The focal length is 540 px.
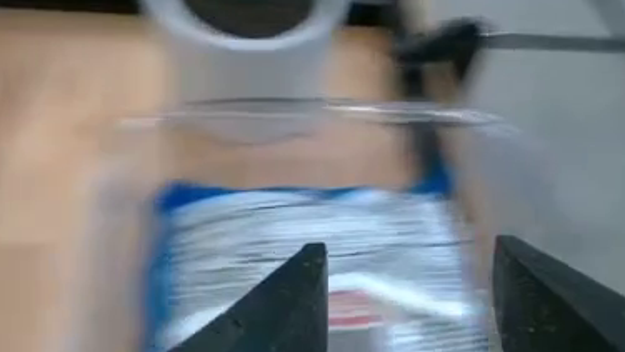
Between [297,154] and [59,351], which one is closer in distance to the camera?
[59,351]

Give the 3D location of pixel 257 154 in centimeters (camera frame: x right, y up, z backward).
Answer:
(-3.0, 1.2, -31.0)

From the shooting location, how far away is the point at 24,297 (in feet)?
0.836

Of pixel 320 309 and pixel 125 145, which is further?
pixel 125 145

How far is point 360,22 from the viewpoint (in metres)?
0.377

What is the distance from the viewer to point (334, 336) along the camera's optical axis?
9.80 inches

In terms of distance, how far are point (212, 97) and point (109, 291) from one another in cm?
10.6

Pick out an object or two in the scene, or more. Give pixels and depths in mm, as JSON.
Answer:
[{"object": "blue-white packet", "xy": [397, 246], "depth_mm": 279}]

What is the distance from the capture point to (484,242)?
11.13 inches

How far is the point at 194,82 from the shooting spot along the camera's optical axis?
27.8cm

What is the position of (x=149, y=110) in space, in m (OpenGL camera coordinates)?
(-0.093, 0.037, -0.321)

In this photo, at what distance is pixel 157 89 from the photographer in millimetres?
330

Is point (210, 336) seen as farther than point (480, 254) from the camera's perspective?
No

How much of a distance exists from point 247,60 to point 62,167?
11.9cm

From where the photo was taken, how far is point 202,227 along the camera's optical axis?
278 millimetres

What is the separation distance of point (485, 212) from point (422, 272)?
0.052m

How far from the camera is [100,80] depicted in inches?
12.98

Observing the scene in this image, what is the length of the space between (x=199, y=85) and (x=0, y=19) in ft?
0.524
